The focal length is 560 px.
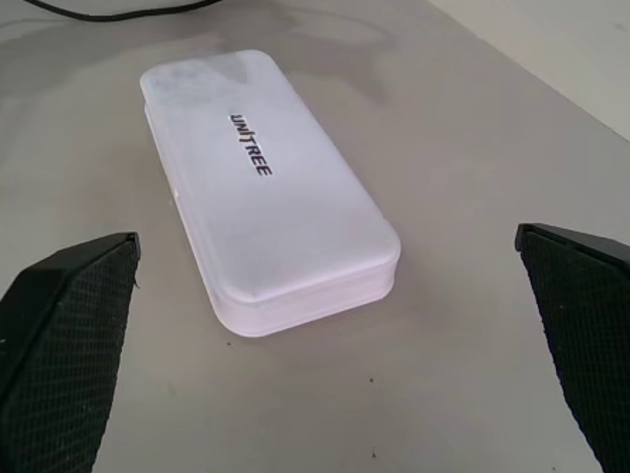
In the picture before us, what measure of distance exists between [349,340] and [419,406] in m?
0.039

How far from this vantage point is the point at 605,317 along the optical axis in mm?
79

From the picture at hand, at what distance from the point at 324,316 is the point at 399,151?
0.443 ft

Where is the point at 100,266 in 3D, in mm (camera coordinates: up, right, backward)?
(-4, -32, -83)

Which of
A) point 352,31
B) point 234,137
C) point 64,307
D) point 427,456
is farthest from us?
point 352,31

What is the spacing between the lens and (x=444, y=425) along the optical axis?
213 mm

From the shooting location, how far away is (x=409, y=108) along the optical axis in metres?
0.367

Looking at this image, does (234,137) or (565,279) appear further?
(234,137)

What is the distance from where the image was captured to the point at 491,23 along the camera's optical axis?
0.467 m

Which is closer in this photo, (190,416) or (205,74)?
(190,416)

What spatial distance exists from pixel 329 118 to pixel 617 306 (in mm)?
287

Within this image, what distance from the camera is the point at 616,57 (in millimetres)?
443

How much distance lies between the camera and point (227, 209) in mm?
251

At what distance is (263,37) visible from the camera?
1.365 feet

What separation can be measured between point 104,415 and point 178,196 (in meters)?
0.193

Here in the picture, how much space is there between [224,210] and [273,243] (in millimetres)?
29

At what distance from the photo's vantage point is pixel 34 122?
0.333 m

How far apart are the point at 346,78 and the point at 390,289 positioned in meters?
0.187

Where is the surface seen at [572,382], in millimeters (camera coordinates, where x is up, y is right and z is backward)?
(-22, 39, -87)

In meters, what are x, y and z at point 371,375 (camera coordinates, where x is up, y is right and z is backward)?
(-0.055, 0.022, -0.229)

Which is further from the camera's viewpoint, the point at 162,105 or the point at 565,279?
the point at 162,105

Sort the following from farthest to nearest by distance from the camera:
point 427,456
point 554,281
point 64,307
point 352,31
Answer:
1. point 352,31
2. point 427,456
3. point 554,281
4. point 64,307

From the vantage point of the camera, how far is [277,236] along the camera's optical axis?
24.1cm
